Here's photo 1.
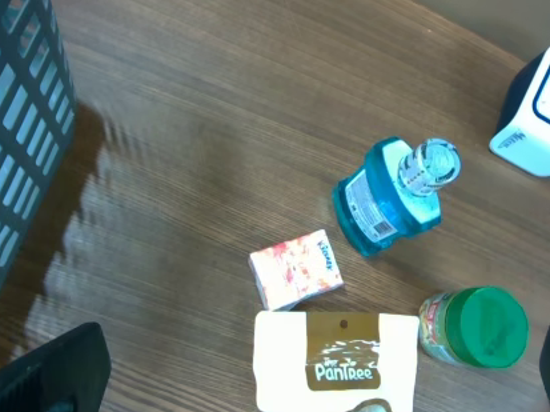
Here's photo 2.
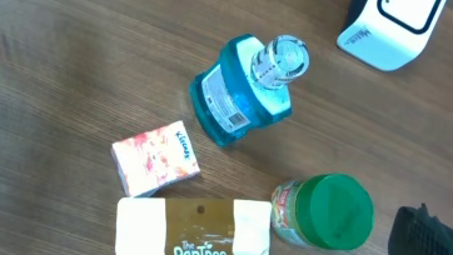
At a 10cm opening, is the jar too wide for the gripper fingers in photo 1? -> Nope
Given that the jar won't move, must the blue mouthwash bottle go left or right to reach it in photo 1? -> Right
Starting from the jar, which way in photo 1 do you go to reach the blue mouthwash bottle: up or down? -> Up
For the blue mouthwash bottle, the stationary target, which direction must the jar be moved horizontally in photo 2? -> Left
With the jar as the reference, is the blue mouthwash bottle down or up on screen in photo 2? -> Up
